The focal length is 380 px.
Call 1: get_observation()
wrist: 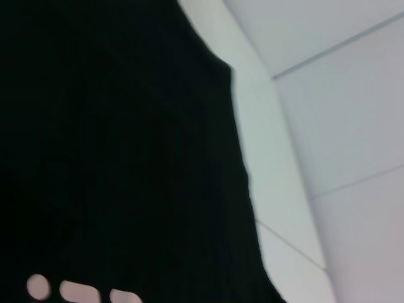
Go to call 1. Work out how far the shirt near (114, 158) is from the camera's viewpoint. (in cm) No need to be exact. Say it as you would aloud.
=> thirty centimetres
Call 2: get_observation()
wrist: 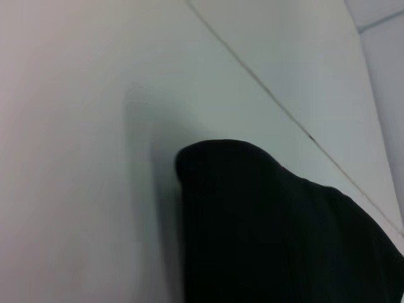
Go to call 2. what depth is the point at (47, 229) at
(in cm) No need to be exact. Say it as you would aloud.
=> fifteen centimetres
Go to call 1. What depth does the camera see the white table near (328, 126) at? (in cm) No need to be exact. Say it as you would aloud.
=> ninety-four centimetres
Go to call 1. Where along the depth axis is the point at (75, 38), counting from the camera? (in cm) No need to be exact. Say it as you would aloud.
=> thirty-two centimetres
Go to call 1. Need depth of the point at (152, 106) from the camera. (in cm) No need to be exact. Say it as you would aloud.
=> thirty-nine centimetres
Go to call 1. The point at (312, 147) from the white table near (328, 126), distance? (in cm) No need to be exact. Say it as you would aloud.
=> six centimetres
